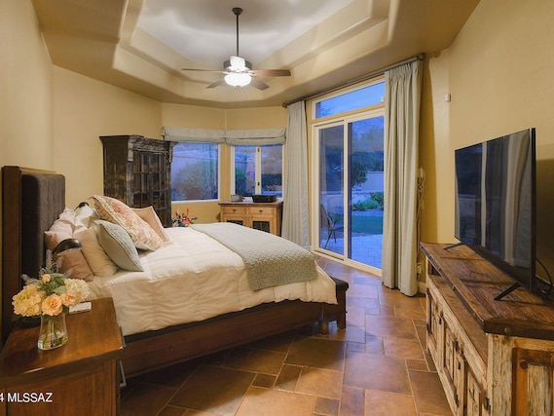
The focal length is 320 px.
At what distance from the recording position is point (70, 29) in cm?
282

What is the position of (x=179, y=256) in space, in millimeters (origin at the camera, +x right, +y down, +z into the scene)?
(-686, 343, 2287)

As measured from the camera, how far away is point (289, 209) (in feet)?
17.6

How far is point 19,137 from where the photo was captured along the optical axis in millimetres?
2039

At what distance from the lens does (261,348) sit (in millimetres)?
2416

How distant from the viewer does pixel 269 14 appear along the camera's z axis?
140 inches

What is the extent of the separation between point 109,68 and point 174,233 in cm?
214

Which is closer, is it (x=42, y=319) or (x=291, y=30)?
(x=42, y=319)

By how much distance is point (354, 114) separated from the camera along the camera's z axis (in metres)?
4.33

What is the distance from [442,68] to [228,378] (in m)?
3.34

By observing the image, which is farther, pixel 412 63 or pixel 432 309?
pixel 412 63

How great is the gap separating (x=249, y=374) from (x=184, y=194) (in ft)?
13.4

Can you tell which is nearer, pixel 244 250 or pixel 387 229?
pixel 244 250

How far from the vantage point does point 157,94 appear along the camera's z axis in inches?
192

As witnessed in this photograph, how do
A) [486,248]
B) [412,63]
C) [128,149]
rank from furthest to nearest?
[128,149] > [412,63] > [486,248]

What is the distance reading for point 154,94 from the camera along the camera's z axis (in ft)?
16.2

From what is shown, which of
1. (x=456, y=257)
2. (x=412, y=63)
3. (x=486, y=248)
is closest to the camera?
(x=486, y=248)

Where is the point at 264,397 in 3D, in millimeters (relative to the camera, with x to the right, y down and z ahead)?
(-73, 1100, 1883)

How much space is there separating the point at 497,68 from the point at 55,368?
9.38ft

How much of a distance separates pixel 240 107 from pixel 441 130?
11.6ft

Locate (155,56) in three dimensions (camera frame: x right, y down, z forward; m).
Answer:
(-1.60, -1.99, 4.26)

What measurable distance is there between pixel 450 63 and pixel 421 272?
83.6 inches

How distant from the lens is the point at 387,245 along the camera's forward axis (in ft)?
12.1
